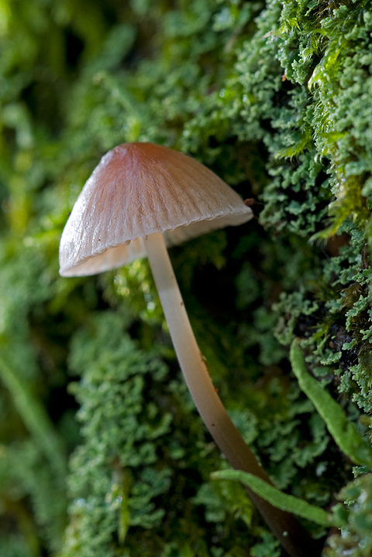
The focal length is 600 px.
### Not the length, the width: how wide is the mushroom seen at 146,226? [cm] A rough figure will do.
2 centimeters

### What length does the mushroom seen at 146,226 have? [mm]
50 millimeters

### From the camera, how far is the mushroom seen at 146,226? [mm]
64 millimeters

